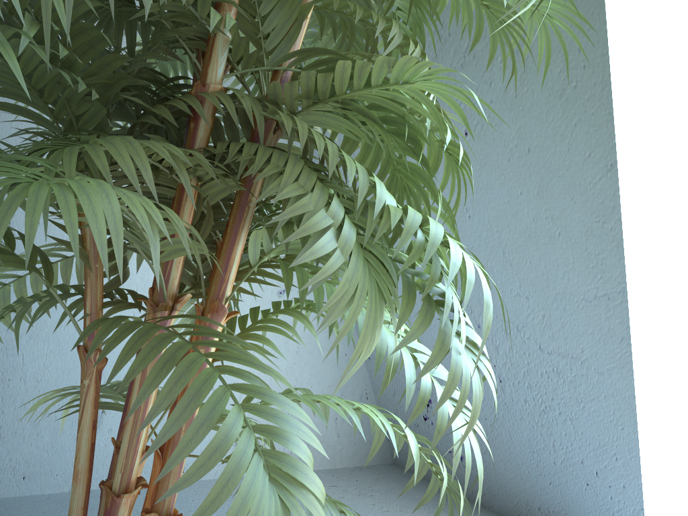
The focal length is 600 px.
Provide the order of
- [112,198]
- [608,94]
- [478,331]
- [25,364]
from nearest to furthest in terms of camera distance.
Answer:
[112,198] < [608,94] < [25,364] < [478,331]

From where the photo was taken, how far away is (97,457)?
177cm

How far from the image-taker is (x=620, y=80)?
1.35 meters

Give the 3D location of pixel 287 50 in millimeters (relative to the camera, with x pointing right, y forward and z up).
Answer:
(-67, 712, 248)

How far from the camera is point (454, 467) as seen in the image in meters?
0.59

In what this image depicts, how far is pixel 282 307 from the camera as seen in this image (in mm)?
2186

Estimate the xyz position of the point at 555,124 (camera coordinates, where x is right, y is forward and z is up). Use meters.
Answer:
(0.51, 1.45, 0.32)

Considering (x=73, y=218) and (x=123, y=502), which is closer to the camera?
(x=73, y=218)

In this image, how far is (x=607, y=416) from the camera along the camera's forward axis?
174 centimetres

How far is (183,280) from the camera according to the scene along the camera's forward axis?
29.2 inches

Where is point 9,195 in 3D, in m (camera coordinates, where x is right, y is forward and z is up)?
(-0.22, 0.39, 0.04)

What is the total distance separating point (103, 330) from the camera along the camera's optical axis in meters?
0.56

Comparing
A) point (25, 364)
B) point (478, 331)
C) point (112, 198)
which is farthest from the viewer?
point (478, 331)

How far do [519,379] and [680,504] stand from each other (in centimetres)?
77

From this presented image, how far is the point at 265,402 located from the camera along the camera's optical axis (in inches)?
30.9

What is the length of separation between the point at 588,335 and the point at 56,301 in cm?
141

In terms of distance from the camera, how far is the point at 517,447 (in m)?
2.09

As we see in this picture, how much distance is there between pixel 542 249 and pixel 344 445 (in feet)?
4.27

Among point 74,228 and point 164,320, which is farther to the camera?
point 164,320

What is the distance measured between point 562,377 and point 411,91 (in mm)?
1379

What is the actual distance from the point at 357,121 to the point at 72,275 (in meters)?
1.26

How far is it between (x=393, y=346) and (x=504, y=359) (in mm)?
1393

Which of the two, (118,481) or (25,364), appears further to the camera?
(25,364)
